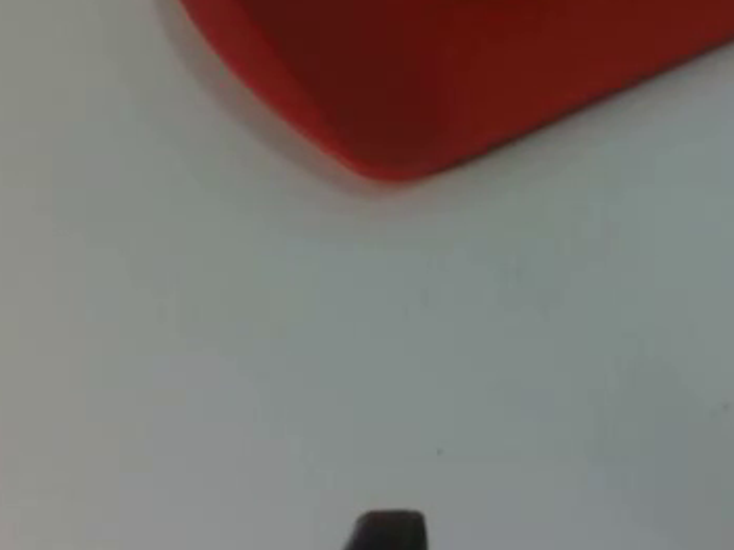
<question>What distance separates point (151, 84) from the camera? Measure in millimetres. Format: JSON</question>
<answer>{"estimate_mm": 601}</answer>
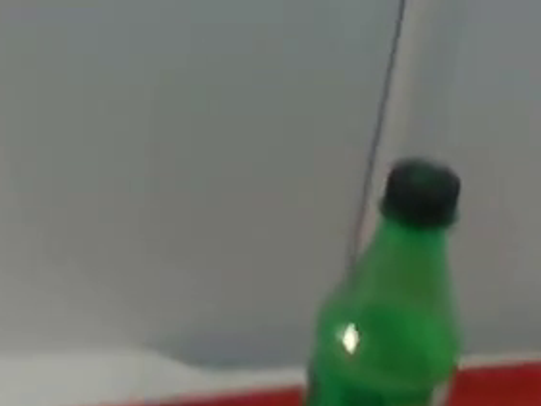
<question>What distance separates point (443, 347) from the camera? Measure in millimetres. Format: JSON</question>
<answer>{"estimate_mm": 483}</answer>
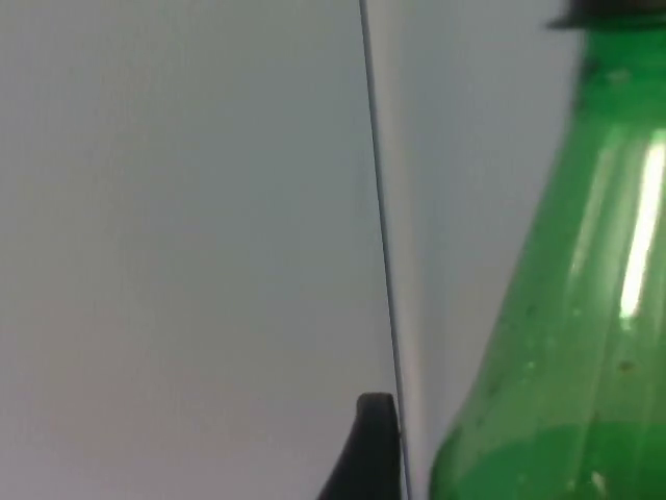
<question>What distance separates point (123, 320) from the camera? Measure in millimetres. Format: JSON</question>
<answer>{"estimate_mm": 231}</answer>
